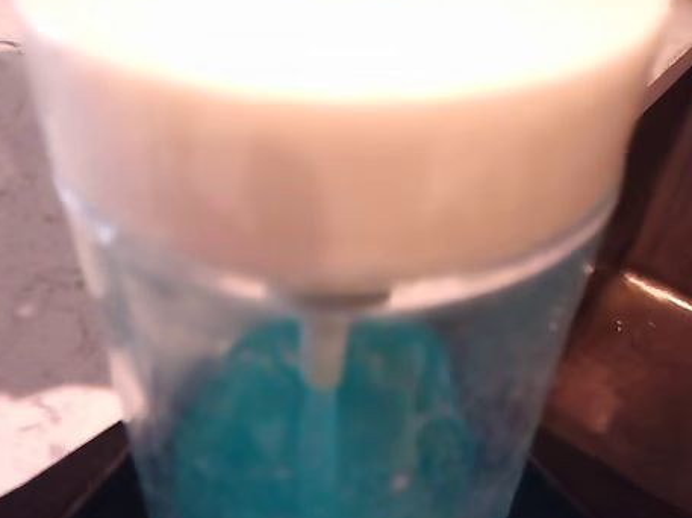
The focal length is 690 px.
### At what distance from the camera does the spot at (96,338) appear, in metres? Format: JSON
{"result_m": 0.181}

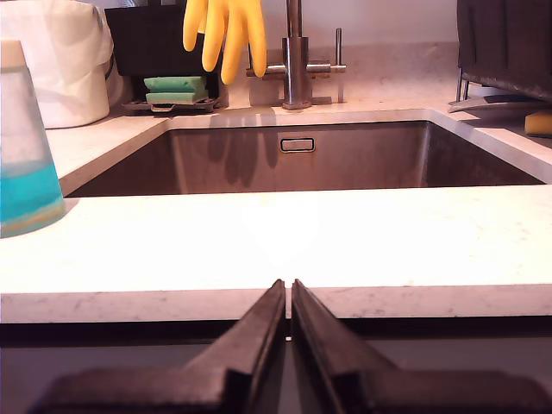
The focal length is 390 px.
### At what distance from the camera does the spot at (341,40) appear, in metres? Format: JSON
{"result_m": 0.808}

